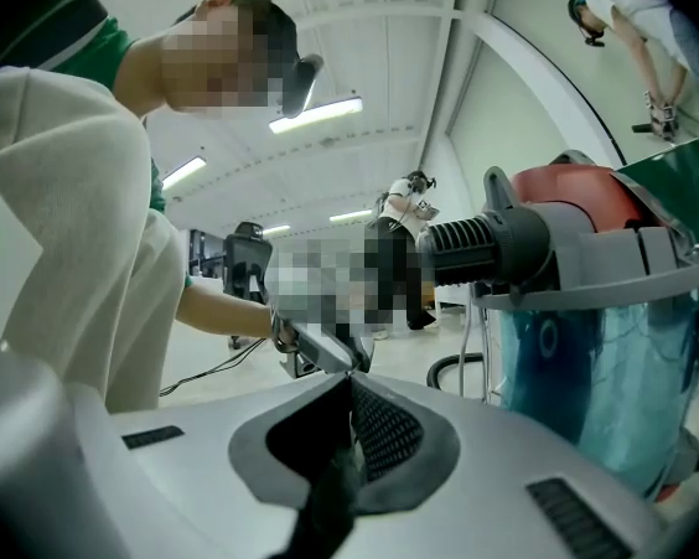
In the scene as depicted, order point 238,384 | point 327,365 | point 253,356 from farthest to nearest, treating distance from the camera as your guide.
point 253,356 → point 238,384 → point 327,365

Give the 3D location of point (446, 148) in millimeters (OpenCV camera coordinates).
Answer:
(1367, -1868, 2159)

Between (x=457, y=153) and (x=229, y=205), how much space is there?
187.41 inches

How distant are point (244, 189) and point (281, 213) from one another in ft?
4.669

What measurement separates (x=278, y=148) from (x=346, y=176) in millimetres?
1553

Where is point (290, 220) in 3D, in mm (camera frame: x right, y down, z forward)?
(-1607, -1623, 4875)

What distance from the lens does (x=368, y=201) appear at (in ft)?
14.952

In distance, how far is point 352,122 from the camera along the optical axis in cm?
231.9

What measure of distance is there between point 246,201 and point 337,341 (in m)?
4.890

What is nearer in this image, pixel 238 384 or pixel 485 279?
pixel 485 279

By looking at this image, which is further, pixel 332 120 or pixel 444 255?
pixel 332 120

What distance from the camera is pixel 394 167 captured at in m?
3.532

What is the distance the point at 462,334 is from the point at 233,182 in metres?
4.158

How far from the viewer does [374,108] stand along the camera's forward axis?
2.086 metres

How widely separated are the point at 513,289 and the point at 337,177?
4.227m

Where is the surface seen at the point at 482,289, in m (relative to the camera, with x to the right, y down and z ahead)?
(0.150, 0.011, 0.184)

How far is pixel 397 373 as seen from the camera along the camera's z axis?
0.707 m

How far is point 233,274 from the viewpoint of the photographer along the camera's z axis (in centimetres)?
154.0

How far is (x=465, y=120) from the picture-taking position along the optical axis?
5.499 feet

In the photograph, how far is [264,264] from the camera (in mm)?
1765

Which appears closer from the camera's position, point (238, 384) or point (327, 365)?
point (327, 365)

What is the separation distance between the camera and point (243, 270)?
5.261 ft

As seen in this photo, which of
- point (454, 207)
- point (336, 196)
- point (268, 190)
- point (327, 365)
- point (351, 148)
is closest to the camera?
point (327, 365)
